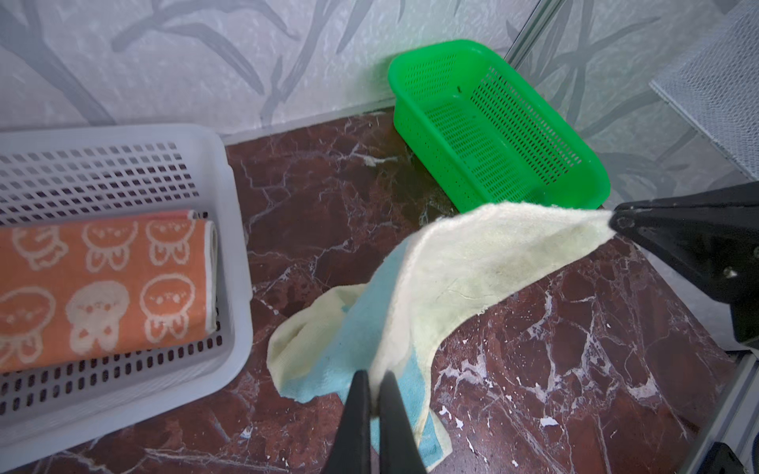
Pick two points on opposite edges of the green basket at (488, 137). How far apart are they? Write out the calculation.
True size ≈ 25.4 cm
Edge pixels: (439, 184), (539, 94)
Apparent size = sqrt((539 - 439)^2 + (184 - 94)^2) = 135 px
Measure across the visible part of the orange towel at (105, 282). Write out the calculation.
True size ≈ 13.6 cm
Edge pixels: (99, 220), (112, 353)
Apparent size = sqrt((112 - 99)^2 + (353 - 220)^2) = 134 px
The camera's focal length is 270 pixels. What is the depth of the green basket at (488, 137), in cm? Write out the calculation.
Distance from the camera = focal length * true size / apparent size = 270 * 25.4 / 135 = 50.8 cm
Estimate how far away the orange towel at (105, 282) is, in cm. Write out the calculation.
Distance from the camera = focal length * true size / apparent size = 270 * 13.6 / 134 = 27.4 cm
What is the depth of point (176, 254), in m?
0.305
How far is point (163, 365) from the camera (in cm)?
28.7
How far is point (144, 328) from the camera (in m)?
0.274
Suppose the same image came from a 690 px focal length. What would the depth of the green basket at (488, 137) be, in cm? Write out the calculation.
Distance from the camera = focal length * true size / apparent size = 690 * 25.4 / 135 = 129.8 cm
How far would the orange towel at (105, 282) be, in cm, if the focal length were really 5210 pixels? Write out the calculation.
Distance from the camera = focal length * true size / apparent size = 5210 * 13.6 / 134 = 528.8 cm
